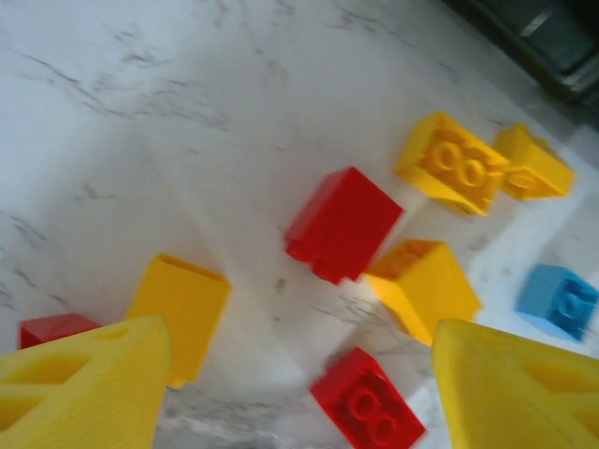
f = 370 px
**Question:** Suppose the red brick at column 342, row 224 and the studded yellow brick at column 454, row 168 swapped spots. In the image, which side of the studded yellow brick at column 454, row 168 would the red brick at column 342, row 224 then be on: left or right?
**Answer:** right

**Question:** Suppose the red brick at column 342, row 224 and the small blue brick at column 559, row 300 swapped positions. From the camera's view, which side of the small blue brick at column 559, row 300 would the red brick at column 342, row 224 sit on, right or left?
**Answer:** right

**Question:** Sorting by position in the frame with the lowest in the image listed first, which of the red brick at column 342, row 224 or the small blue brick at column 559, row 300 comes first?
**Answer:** the small blue brick

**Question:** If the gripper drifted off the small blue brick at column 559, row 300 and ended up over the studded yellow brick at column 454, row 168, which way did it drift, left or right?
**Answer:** left

